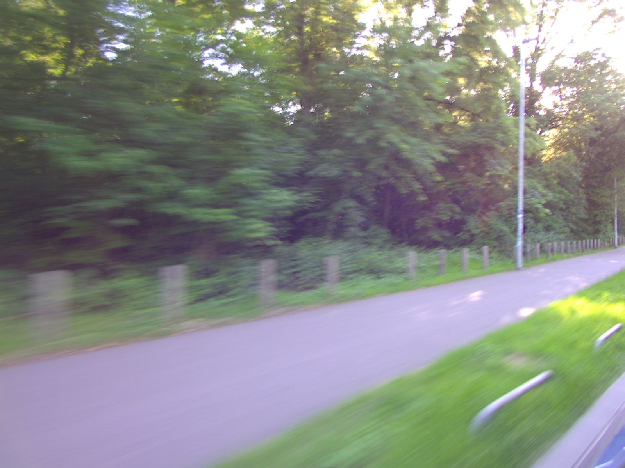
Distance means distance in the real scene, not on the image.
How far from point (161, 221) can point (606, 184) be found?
1437 inches

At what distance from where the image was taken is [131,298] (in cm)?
660

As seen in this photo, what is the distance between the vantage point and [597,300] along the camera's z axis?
748 centimetres

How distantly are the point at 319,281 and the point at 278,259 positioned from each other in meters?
1.13

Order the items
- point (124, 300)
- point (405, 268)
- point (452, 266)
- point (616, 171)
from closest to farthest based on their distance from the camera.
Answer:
1. point (124, 300)
2. point (405, 268)
3. point (452, 266)
4. point (616, 171)

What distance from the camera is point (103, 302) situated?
22.0ft

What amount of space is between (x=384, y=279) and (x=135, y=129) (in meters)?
6.50

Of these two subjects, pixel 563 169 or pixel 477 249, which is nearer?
pixel 477 249

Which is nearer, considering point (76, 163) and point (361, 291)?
point (76, 163)

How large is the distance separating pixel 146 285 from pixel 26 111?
3.94m

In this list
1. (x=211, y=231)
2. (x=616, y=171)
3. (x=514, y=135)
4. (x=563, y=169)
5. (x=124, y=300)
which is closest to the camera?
(x=124, y=300)

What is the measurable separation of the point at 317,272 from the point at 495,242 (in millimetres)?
12716

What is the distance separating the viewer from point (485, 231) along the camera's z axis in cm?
1787

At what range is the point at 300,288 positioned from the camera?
902 centimetres

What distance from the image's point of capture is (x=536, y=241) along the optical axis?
2072cm

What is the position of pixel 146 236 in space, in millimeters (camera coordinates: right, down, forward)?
(-4205, 53, 10044)

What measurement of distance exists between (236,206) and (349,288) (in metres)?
3.09

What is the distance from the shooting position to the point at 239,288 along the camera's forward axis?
7.79m

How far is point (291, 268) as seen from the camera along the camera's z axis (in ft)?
29.6

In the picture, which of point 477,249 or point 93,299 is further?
point 477,249

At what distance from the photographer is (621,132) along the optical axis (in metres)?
27.9

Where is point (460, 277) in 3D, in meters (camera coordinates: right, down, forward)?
(4.47, 1.28, 11.56)

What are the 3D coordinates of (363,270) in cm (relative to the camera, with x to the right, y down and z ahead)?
(138, 96, 1052)
